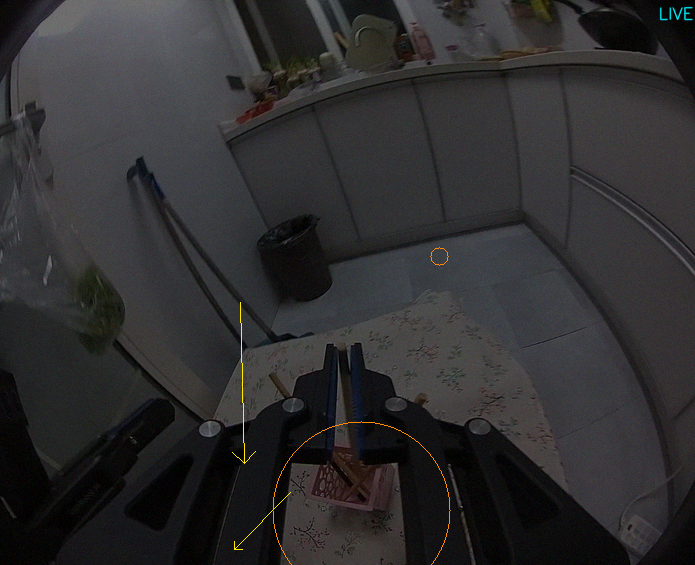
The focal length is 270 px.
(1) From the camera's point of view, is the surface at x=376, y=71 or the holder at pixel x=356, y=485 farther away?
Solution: The surface at x=376, y=71
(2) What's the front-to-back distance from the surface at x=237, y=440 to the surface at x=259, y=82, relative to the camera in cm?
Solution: 112.5 centimetres
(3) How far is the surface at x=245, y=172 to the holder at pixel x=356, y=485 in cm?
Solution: 119.7 centimetres
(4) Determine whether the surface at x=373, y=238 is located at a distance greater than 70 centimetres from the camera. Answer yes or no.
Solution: Yes
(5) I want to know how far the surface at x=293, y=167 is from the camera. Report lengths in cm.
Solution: 104.7 centimetres
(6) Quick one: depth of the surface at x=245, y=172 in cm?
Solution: 106.8 centimetres
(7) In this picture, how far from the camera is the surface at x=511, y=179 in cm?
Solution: 96.8 centimetres
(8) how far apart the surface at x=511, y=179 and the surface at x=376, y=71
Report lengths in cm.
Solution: 88.2 centimetres
